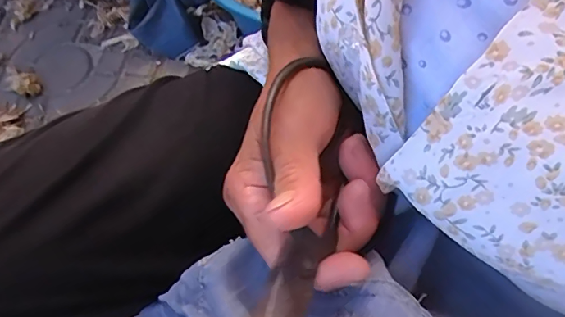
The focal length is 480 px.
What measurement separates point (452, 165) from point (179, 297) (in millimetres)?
175

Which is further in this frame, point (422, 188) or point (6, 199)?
point (6, 199)

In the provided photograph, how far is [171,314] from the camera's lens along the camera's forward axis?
0.933ft

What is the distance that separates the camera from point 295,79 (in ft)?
0.78

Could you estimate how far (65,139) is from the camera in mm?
273

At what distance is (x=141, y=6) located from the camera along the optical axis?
74.0cm

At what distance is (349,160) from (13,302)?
0.19 meters

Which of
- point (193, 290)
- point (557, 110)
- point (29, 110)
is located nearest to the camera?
point (557, 110)

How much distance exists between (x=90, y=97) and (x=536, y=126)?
2.217 ft

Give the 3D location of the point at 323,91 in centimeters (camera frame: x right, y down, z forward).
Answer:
(2.0, -3.2, 23.7)

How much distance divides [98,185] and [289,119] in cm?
12.1

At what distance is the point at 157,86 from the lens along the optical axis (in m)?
0.32

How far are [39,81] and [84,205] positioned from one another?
0.56 m

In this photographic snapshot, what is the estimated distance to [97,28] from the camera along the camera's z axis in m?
0.78

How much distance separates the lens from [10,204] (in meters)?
0.24

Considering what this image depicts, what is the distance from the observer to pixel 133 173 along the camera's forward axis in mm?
277

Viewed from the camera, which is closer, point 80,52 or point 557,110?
point 557,110

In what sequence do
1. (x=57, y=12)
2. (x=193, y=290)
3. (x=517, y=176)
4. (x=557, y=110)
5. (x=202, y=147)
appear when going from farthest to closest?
(x=57, y=12), (x=202, y=147), (x=193, y=290), (x=517, y=176), (x=557, y=110)

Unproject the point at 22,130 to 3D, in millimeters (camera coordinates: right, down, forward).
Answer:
(-378, -39, 691)

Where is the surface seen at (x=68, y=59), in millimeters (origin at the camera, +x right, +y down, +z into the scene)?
(-337, -153, 758)

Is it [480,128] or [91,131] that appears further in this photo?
[91,131]

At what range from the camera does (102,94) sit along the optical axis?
726 mm

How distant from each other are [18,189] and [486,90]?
0.747 ft
